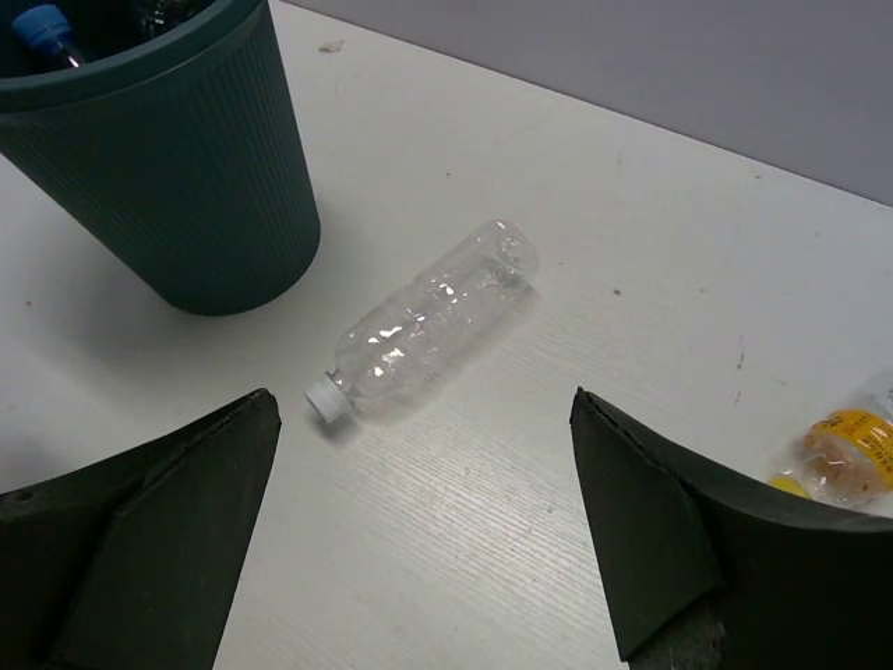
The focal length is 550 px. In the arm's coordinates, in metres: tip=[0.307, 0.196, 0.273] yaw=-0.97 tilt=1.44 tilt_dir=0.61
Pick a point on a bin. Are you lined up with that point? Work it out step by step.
Bin: pixel (182, 182)
Where the gripper would land, going straight down: (455, 570)
Gap right in the image ≈ -0.167 m
Gap up in the image ≈ 0.200 m
Image right, in the arm's axes = (cos(yaw), sin(yaw)) = (cos(-0.97), sin(-0.97)) = (0.565, -0.825)
Image up, in the arm's axes = (-sin(yaw), cos(yaw)) = (0.825, 0.565)
Move = gap right × image right + gap up × image up = -0.167 × (0.565, -0.825) + 0.200 × (0.825, 0.565) = (0.071, 0.251) m
Target = tip + move = (0.307, 0.196) + (0.071, 0.251) = (0.378, 0.447) m
Length of the move = √(0.071² + 0.251²) = 0.261 m
Lined up (within 0.02 m)? 0.261 ≥ 0.02, so no
